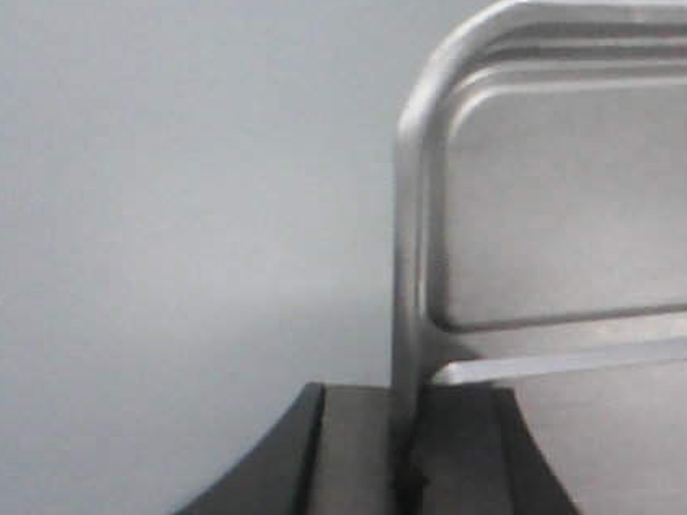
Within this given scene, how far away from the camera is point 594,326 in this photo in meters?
0.14

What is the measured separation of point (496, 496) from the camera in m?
0.09

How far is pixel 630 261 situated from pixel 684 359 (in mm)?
24

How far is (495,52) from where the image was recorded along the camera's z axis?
0.372 ft

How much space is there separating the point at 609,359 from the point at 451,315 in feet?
0.11

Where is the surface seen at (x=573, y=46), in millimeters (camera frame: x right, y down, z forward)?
(33, -31, 115)

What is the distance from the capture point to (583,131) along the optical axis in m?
0.12

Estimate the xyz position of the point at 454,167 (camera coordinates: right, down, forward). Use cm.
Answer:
(1.6, -1.4, 11.9)

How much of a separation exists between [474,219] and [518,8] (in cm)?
3.1

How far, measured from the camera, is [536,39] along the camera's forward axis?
4.41 inches

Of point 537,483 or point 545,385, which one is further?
point 545,385

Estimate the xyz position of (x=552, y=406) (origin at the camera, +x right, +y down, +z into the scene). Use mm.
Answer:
(36, 26, 139)

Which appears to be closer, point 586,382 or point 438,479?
point 438,479

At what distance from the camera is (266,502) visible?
0.09m

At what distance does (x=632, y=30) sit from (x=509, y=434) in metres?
0.06

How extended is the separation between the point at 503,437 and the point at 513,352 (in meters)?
0.03

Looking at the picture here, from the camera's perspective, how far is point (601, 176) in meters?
0.12

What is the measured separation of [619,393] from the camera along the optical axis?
0.464ft

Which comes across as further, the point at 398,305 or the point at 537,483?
the point at 398,305

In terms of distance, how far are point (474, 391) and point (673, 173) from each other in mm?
49

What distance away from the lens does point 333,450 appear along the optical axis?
106 millimetres
